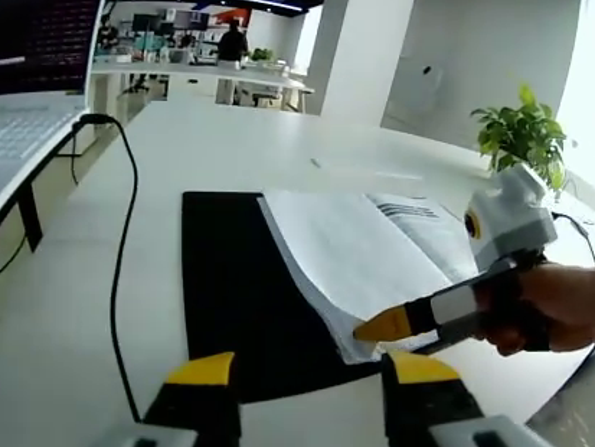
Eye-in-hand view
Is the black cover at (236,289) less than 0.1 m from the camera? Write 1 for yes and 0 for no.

0

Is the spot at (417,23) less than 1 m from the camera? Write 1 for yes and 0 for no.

0

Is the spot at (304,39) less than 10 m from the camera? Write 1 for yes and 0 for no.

1

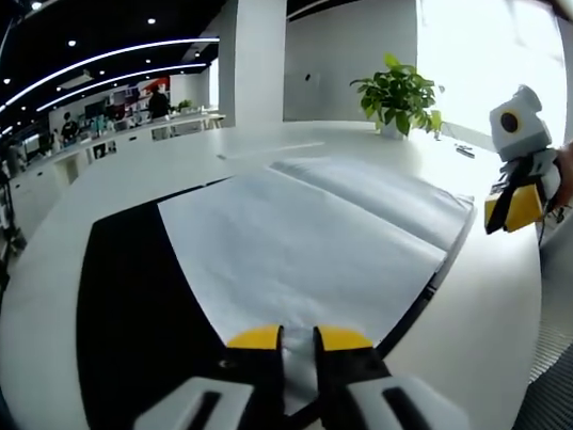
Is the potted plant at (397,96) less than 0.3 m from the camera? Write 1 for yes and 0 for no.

0

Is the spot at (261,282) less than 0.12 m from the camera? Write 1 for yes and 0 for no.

0

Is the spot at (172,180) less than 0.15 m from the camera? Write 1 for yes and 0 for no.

0

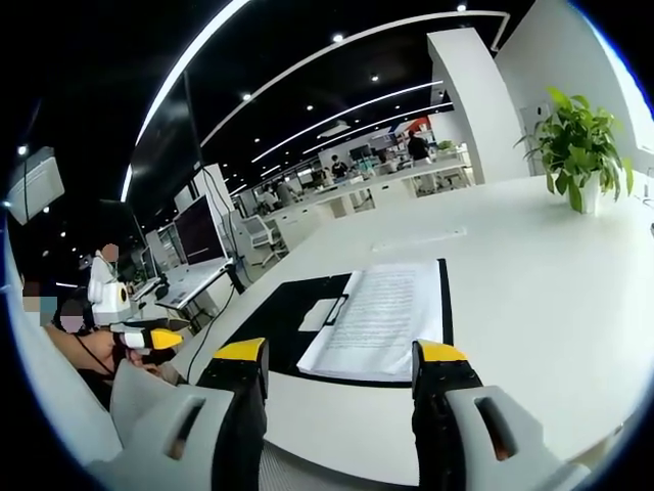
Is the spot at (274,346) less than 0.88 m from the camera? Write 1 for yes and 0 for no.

1

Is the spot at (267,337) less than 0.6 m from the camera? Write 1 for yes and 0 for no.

1

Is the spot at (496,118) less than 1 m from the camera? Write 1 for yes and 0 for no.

0

